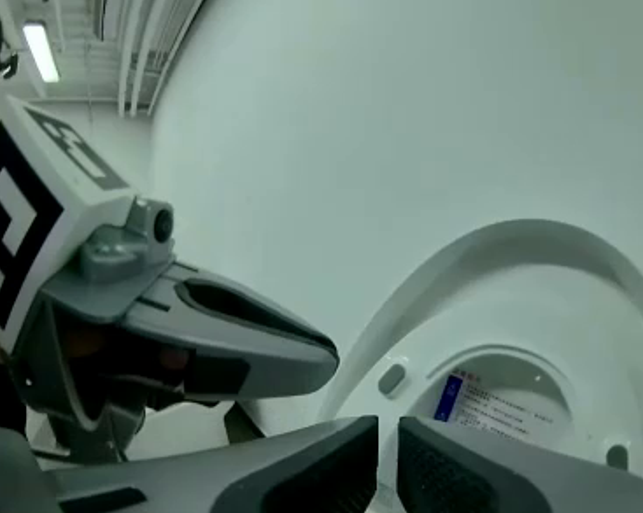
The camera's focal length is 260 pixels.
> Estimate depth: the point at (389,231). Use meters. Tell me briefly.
The estimated depth of the point at (389,231) from the camera is 0.418 meters.
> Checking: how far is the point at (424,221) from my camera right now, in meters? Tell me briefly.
From the lens, the point at (424,221) is about 0.364 meters away.
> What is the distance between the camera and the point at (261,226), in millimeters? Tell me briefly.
The distance between the lens and the point at (261,226) is 777 millimeters.
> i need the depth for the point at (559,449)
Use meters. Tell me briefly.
The camera is separated from the point at (559,449) by 0.154 meters.
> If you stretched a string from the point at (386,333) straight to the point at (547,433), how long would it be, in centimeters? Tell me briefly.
The straight-line distance between the point at (386,333) and the point at (547,433) is 21.7 centimeters.
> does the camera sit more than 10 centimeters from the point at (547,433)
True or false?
true
